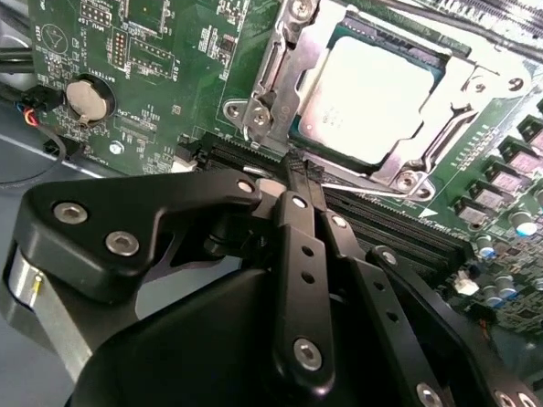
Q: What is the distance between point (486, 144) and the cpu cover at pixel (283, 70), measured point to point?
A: 0.087 meters
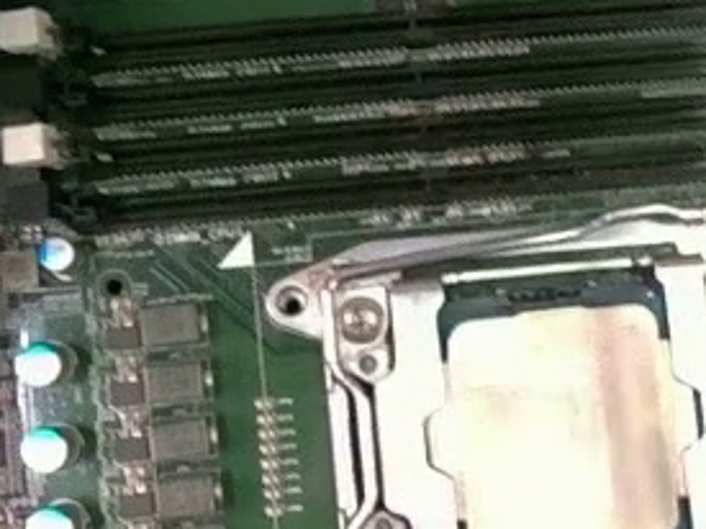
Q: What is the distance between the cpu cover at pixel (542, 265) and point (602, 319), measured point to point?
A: 0.015 meters
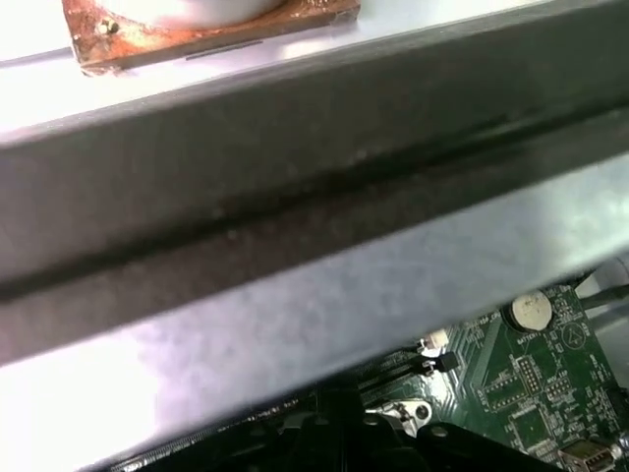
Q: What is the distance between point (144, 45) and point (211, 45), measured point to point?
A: 0.034 meters
